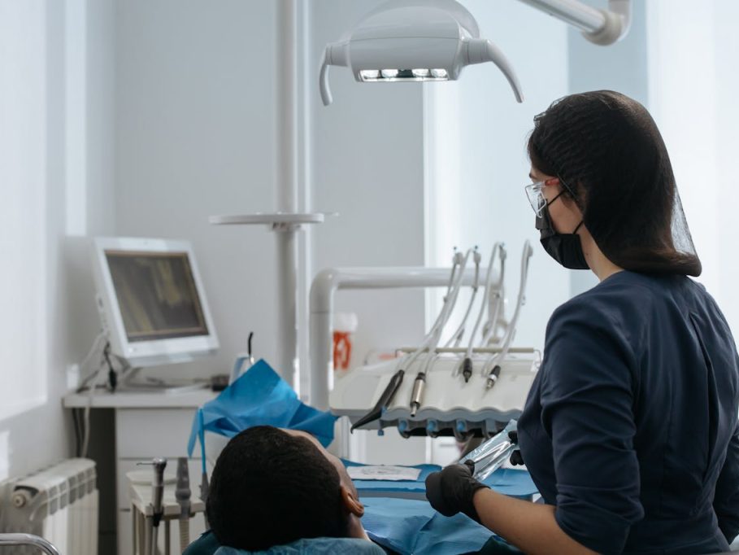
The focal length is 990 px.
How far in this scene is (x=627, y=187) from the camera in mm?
1178

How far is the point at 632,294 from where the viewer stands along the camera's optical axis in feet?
3.69

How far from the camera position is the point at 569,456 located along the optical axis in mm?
1072

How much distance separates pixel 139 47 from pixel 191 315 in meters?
1.05

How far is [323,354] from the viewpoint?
7.39 feet

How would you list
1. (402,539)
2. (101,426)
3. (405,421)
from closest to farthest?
(402,539)
(405,421)
(101,426)

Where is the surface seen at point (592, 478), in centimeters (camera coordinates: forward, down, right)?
(106, 21, 24)

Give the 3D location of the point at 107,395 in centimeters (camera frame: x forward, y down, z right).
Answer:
(321, 38, -84)

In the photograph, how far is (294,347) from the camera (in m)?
2.29

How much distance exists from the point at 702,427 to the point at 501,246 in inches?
42.5

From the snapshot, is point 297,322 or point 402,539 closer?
point 402,539

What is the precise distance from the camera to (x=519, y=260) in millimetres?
3859

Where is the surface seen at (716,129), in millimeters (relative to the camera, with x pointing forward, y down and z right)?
(3757, -559, 1316)

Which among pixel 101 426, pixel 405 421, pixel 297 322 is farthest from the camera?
pixel 101 426

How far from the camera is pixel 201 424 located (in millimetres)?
1938

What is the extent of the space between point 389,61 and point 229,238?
1.92m

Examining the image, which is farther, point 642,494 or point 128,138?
point 128,138

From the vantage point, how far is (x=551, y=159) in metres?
1.23

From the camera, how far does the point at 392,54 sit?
1862mm

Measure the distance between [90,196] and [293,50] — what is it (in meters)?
1.52

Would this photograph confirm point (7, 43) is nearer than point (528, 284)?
Yes

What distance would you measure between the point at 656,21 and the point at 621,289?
9.52 feet

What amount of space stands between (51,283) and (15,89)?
0.62 m
